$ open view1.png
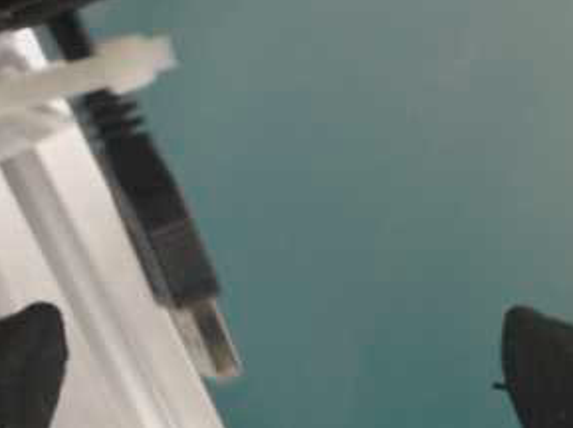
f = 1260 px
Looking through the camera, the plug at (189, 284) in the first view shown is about 20.0 centimetres away.
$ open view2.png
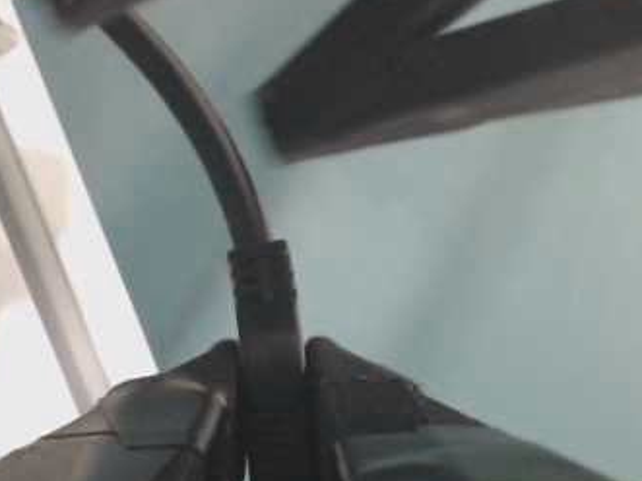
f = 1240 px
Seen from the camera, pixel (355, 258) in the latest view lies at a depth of 29.1 centimetres.
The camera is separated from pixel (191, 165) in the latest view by 26.6 centimetres.
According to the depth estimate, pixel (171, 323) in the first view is 23.9 centimetres from the camera.
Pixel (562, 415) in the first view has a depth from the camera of 14.2 centimetres.
